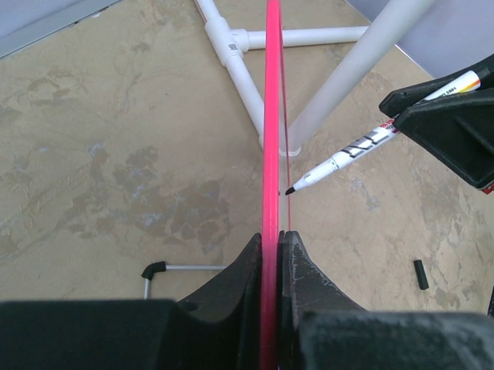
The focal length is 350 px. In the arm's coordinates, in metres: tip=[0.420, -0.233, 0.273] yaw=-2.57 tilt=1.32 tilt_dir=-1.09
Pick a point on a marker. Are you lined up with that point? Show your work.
Marker: at (467, 82)
Going straight down, the gripper lands at: (200, 305)
Error right in the image: about 0.097 m
Error up in the image: about 0.092 m
Image right, in the arm's axes = (cos(yaw), sin(yaw)) = (cos(-2.57), sin(-2.57)) = (-0.841, -0.541)
Image up, in the arm's axes = (-sin(yaw), cos(yaw)) = (0.541, -0.841)
Move = error right * image right + error up * image up = 0.097 * (-0.841, -0.541) + 0.092 * (0.541, -0.841) = (-0.032, -0.130) m
Goal = tip + move = (0.420, -0.233) + (-0.032, -0.130) = (0.388, -0.363) m
Distance to move = sqrt((-0.032)^2 + (-0.130)^2) = 0.134 m
Lined up (within 0.02 m)? 0.134 >= 0.02, so no
